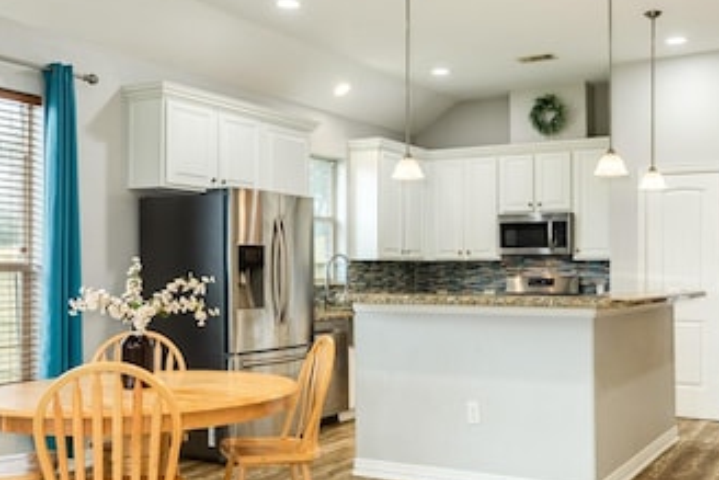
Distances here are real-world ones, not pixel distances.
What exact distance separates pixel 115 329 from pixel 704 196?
4.36 m

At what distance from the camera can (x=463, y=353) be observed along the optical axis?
470 centimetres

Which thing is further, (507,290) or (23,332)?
(507,290)

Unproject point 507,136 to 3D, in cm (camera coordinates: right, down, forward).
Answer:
(144, -100, 852)

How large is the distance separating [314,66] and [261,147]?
92cm

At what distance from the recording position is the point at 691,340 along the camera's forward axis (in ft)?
21.9

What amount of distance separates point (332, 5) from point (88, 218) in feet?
6.58

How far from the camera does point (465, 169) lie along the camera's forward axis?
8.26m

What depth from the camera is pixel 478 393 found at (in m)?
4.65

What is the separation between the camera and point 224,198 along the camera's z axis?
18.4ft

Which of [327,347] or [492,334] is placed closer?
[327,347]

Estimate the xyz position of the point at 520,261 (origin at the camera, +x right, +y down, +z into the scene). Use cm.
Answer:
(151, 20, 815)

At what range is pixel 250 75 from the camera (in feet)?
22.0

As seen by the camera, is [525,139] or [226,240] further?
[525,139]

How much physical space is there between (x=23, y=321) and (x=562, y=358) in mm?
3054

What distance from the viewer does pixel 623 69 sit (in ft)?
22.9

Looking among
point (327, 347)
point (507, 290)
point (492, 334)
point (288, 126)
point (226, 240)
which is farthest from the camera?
point (507, 290)

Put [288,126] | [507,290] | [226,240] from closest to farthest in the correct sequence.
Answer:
[226,240]
[288,126]
[507,290]

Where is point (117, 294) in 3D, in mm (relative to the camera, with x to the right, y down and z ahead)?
(-1510, 347, 5714)

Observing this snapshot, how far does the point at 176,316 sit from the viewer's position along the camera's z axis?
18.8ft

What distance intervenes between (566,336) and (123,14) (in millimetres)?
3230

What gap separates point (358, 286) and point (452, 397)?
357 cm

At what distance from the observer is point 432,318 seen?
189 inches
